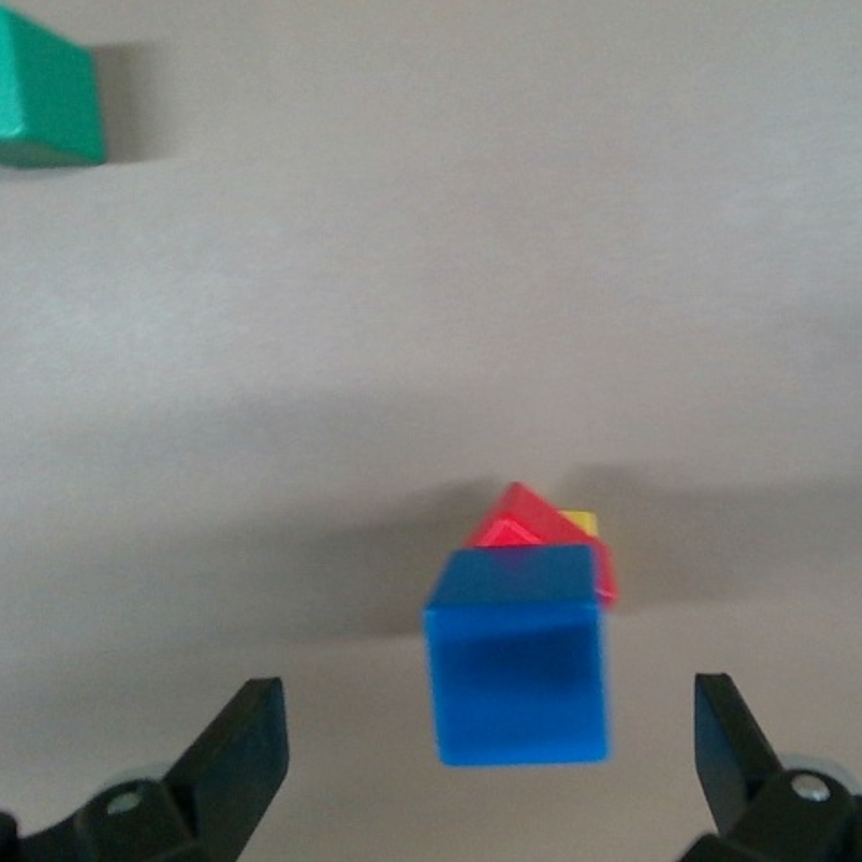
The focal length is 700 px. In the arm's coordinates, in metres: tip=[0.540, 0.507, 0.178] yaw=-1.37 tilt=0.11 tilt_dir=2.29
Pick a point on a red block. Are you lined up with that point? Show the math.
Red block: pixel (536, 528)
Where the gripper would land: (498, 658)
Error right in the image ~ 0.005 m
Error up in the image ~ 0.013 m
Image right, in the arm's axes = (cos(yaw), sin(yaw)) = (cos(-1.37), sin(-1.37)) = (0.199, -0.980)
Image up, in the arm's axes = (-sin(yaw), cos(yaw)) = (0.980, 0.199)
Move = error right * image right + error up * image up = 0.005 * (0.199, -0.980) + 0.013 * (0.980, 0.199) = (0.014, -0.002) m
Goal = tip + move = (0.540, 0.507) + (0.014, -0.002) = (0.554, 0.505) m
Distance to move = sqrt(0.014**2 + (-0.002)**2) = 0.014 m
Lined up (within 0.02 m)? 0.014 < 0.02, so yes
